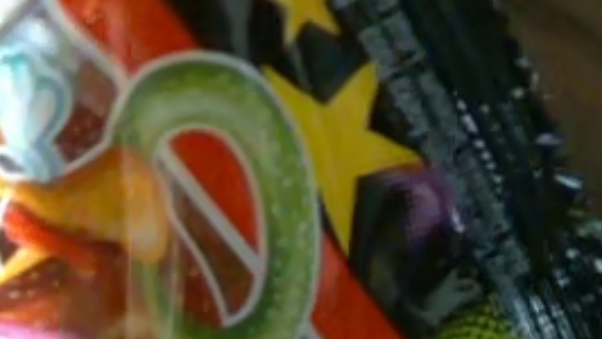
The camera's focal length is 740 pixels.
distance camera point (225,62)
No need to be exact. 7 cm.
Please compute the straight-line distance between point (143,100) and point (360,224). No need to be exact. 2 cm.
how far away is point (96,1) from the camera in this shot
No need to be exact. 7 cm.
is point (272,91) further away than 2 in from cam Yep.
